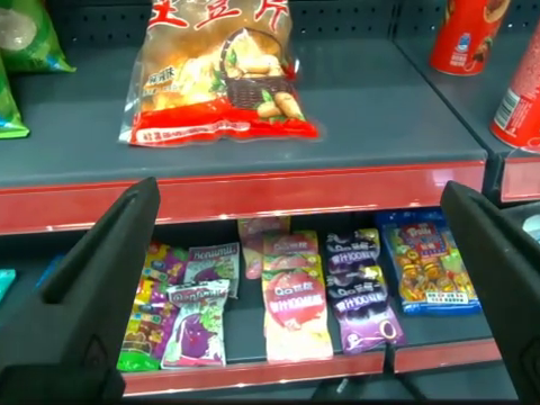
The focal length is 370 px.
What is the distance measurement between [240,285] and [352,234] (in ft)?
0.841

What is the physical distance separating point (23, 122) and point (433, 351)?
68.0 cm

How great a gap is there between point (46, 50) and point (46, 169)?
0.211m

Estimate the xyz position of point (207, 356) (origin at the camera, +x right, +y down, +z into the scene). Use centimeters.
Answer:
(-10.1, 24.9, 59.2)

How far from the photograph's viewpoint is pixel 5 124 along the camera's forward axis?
0.353 m

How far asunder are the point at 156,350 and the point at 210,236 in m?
0.253

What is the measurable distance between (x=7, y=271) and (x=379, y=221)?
739mm

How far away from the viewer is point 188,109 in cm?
34.0

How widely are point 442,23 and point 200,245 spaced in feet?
1.855

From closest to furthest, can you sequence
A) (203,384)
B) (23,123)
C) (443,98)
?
1. (23,123)
2. (443,98)
3. (203,384)

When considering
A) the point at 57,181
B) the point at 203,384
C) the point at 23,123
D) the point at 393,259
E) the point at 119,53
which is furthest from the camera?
the point at 393,259

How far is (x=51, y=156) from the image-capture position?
335mm

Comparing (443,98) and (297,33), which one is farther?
(297,33)

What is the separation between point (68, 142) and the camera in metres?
0.352

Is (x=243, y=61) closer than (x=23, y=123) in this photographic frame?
Yes

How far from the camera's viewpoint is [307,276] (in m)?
0.674

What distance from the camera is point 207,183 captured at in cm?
31.5

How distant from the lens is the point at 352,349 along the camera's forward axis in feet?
2.003

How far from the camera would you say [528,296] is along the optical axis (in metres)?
0.082

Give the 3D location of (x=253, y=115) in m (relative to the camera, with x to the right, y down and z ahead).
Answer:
(-0.015, -0.080, 0.344)

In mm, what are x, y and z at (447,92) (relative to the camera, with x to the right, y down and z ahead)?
(205, -126, 424)

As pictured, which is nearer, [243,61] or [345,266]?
[243,61]

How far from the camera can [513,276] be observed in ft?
0.286
